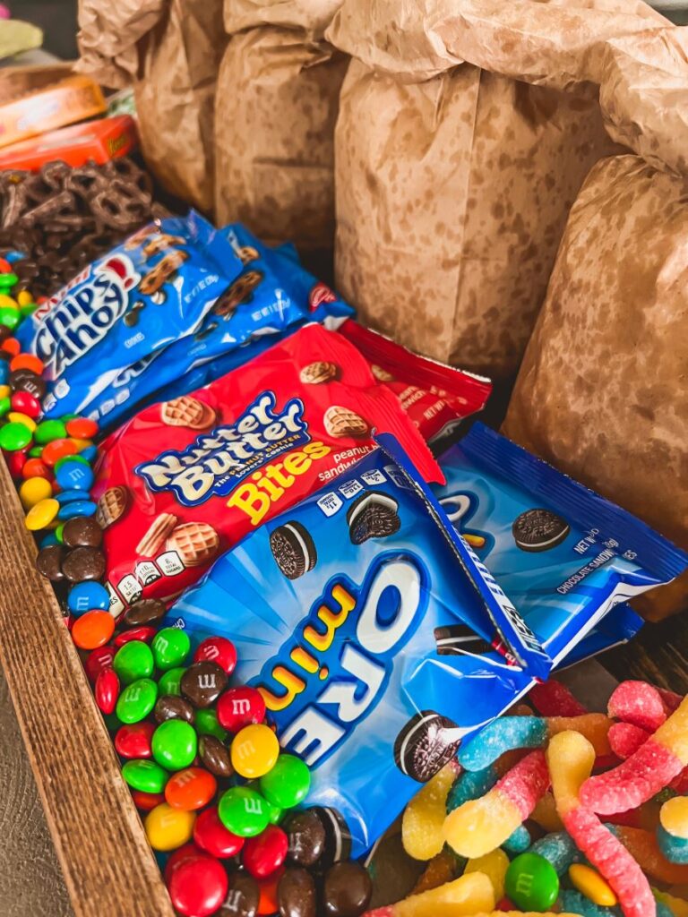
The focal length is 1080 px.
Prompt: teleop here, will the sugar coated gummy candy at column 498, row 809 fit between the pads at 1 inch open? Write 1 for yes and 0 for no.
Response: 1

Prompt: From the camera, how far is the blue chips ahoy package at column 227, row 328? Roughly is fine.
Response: About 17 inches.

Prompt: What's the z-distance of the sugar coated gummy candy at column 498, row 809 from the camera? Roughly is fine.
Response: About 12 inches.

